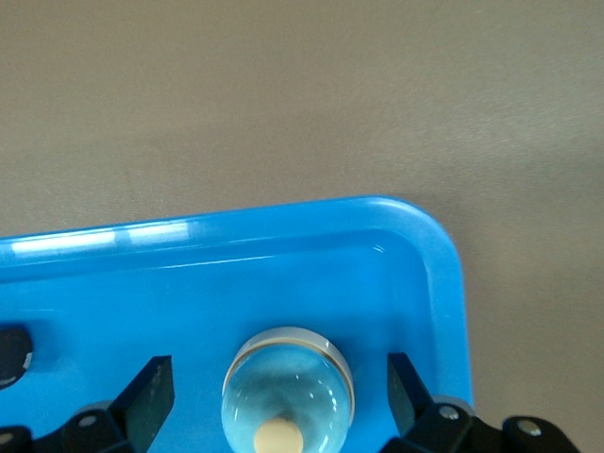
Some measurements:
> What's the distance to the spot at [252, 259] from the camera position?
183 millimeters.
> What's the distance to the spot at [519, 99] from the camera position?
171 millimeters.
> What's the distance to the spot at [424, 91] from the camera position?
174 millimeters.
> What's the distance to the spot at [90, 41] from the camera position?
185 millimeters.
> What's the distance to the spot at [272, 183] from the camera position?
183 millimeters.
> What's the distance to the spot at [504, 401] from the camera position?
182 millimeters.
